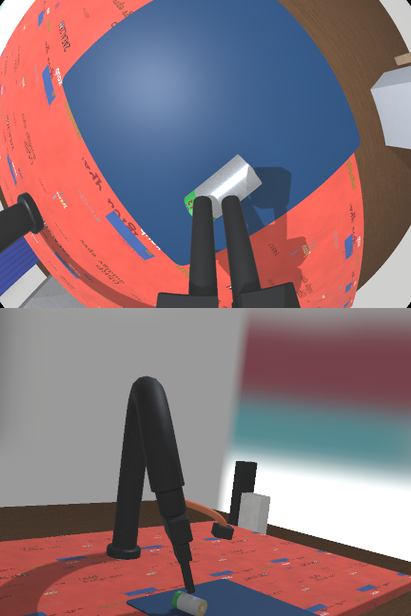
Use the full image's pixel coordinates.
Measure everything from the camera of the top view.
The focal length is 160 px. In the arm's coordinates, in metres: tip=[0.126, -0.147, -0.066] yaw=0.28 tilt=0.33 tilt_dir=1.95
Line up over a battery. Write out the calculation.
Battery: pixel (226, 185)
Where the gripper would land: (215, 197)
Gap right in the image ≈ 0.008 m
Gap up in the image ≈ 0.010 m
Image right, in the arm's axes = (cos(yaw), sin(yaw)) = (cos(0.28), sin(0.28)) = (0.961, 0.276)
Image up, in the arm's axes = (-sin(yaw), cos(yaw)) = (-0.276, 0.961)
Move = gap right × image right + gap up × image up = 0.008 × (0.961, 0.276) + 0.010 × (-0.276, 0.961) = (0.005, 0.012) m
New position = tip + move = (0.126, -0.147) + (0.005, 0.012) = (0.131, -0.135) m
Length of the move = √(0.005² + 0.012²) = 0.013 m
Lined up before moving (within 0.02 m)? 0.013 < 0.02, so yes
